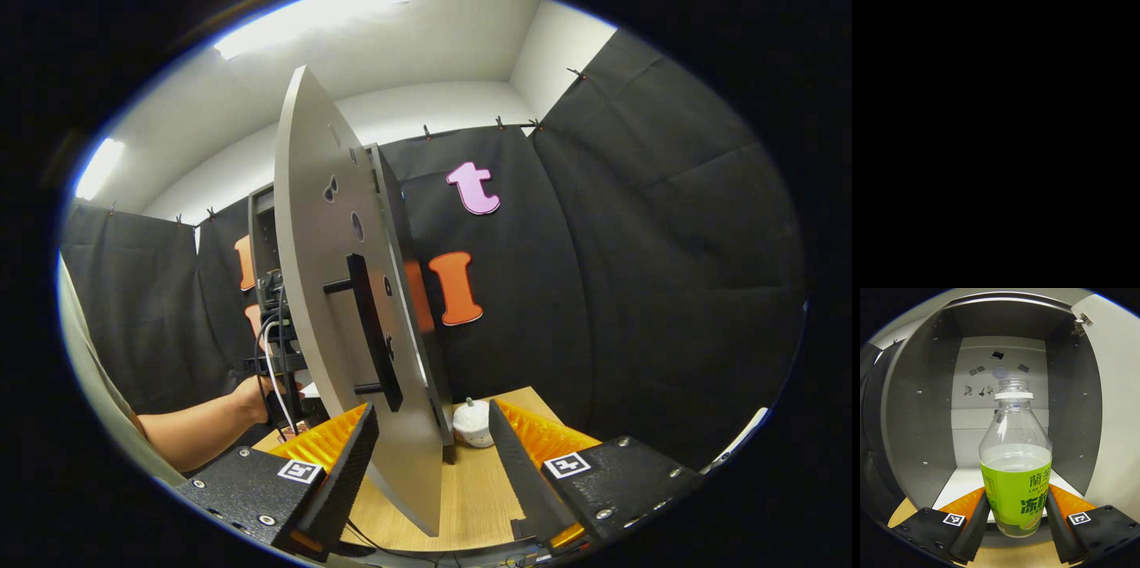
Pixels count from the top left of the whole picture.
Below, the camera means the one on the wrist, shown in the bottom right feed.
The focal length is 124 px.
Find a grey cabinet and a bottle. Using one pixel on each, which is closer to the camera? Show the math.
Grey cabinet: pixel (920, 416), depth ≈ 19.1 cm
Bottle: pixel (1016, 470), depth ≈ 8.2 cm
Compare the depths: 8.2 < 19.1
Closer: bottle
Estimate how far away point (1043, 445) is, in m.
0.095
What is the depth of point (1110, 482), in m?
0.155
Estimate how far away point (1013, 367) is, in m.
0.411
